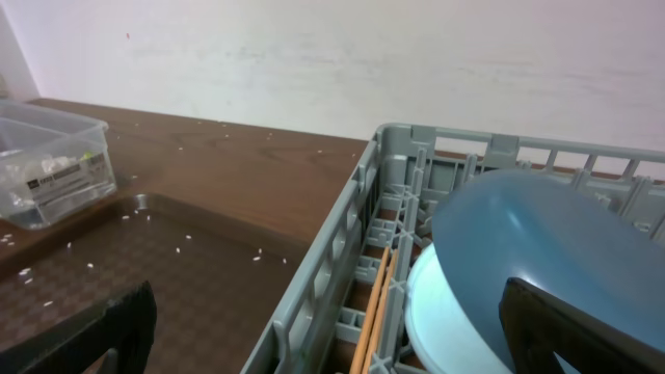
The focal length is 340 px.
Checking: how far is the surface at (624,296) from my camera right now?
171 millimetres, roughly.
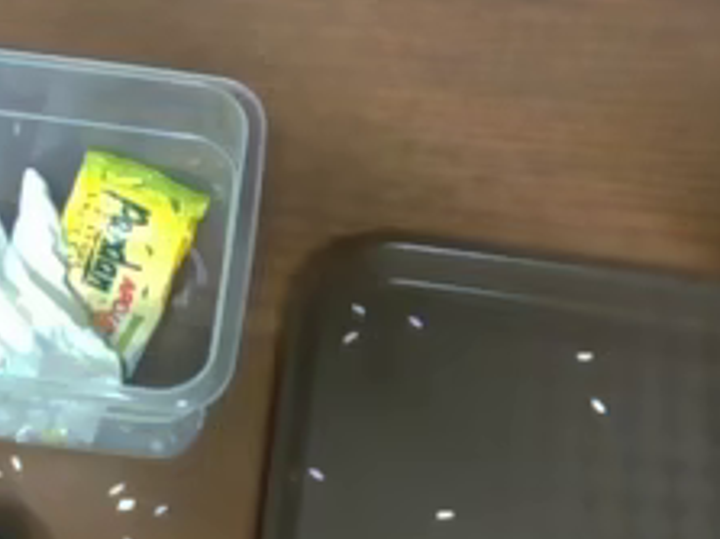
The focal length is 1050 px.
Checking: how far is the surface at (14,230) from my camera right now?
421 millimetres, roughly.
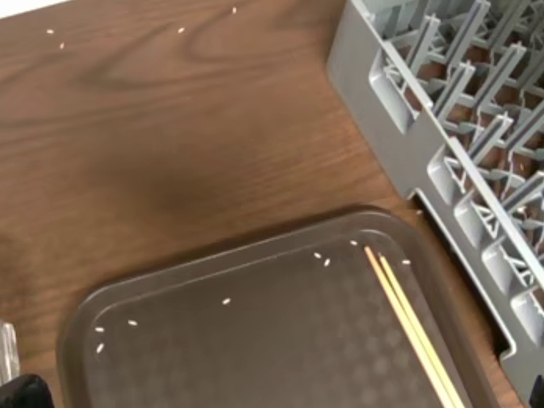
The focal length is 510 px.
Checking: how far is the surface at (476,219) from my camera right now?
380 millimetres, roughly.
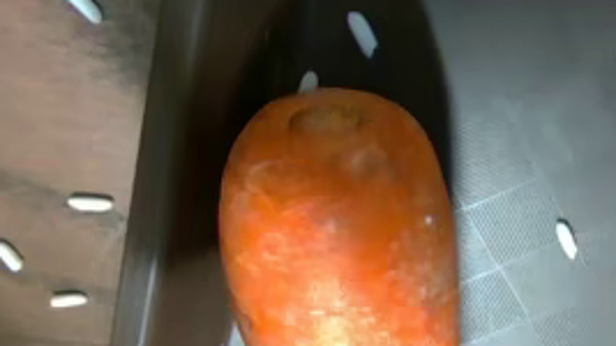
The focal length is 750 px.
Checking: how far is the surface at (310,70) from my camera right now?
103 millimetres, roughly.
